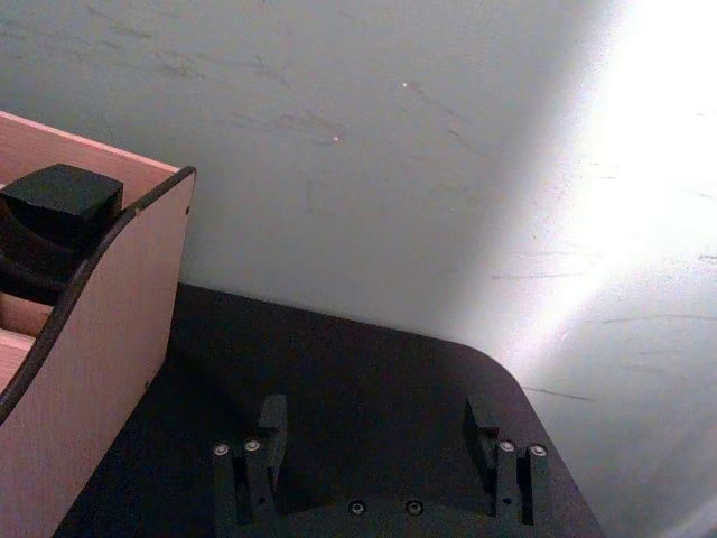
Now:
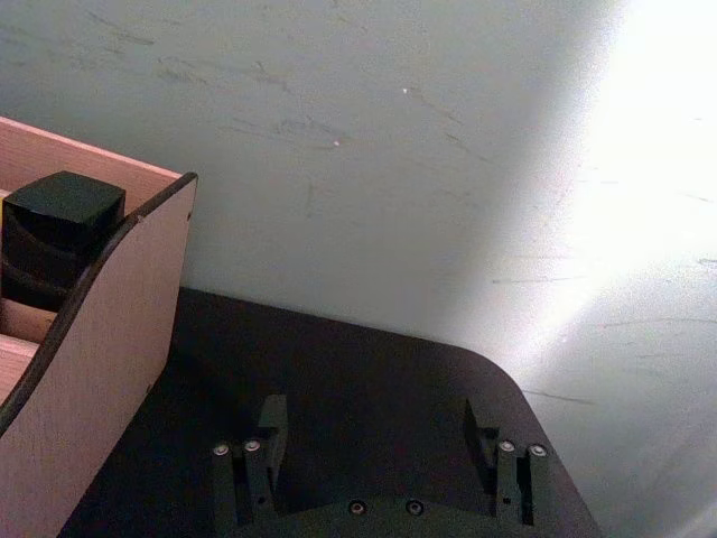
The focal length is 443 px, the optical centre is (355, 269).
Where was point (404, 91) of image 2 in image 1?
[404, 85]
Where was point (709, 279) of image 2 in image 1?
[709, 275]
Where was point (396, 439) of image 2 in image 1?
[395, 436]
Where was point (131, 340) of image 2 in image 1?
[129, 335]
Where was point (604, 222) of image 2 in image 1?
[604, 218]
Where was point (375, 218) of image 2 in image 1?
[375, 213]
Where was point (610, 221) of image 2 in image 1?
[610, 217]
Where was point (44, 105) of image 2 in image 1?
[41, 100]
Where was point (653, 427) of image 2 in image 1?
[653, 424]
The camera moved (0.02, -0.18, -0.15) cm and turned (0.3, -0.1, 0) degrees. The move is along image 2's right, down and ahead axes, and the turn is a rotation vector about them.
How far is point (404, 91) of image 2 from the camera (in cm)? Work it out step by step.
Match in image 1: (404, 85)
Lens distortion: small
Corrected for the turn = (404, 85) rotated by (-0.3, 0.1, 0) degrees = (405, 88)
Parallax in y = 88 - 91 = -3 px, too small to triangulate
Depth: about 32.4 cm
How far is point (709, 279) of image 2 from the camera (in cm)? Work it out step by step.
Match in image 1: (709, 275)
Lens distortion: small
Corrected for the turn = (709, 275) rotated by (-0.3, 0.1, 0) degrees = (710, 277)
Parallax in y = 277 - 279 = -2 px, too small to triangulate
Depth: about 43.5 cm
